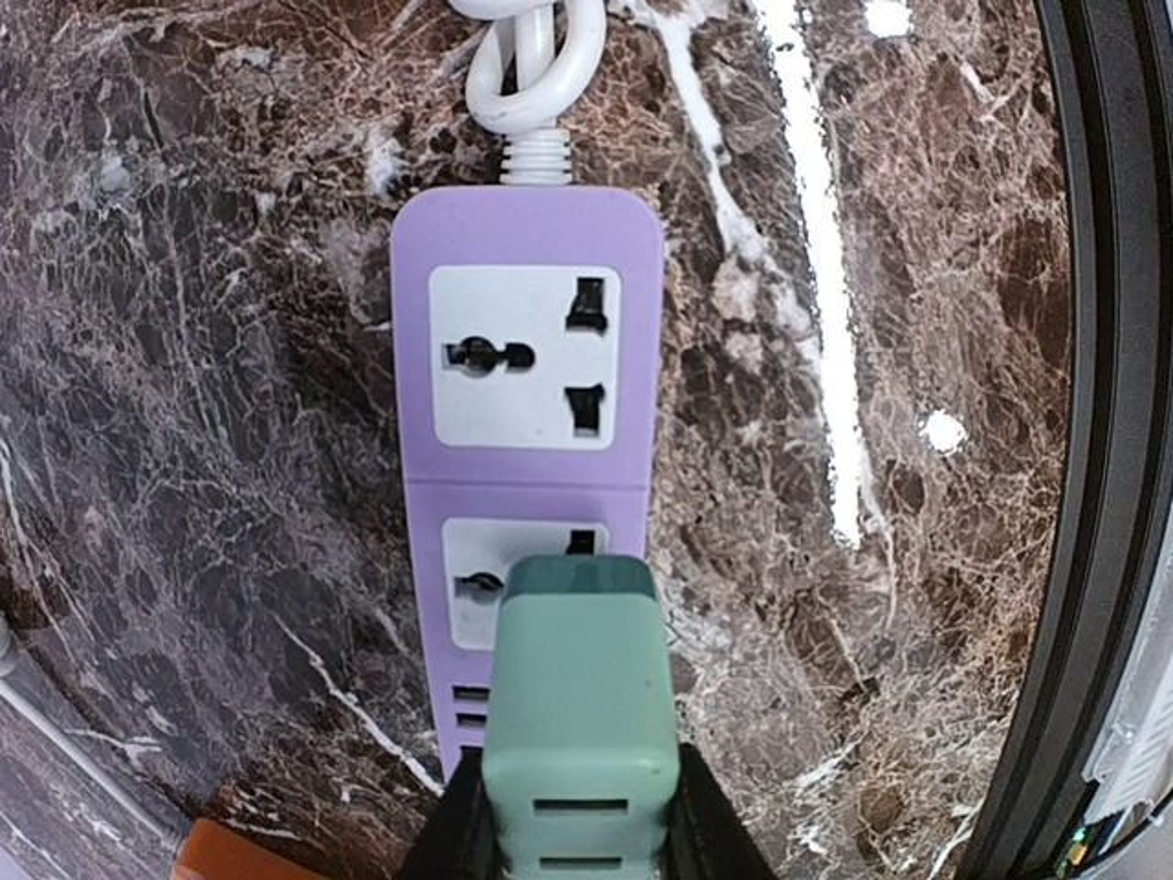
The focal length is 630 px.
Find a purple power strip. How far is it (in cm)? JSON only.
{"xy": [510, 228], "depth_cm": 10.3}
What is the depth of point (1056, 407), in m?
0.141
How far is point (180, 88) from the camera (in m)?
0.119
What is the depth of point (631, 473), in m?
0.119
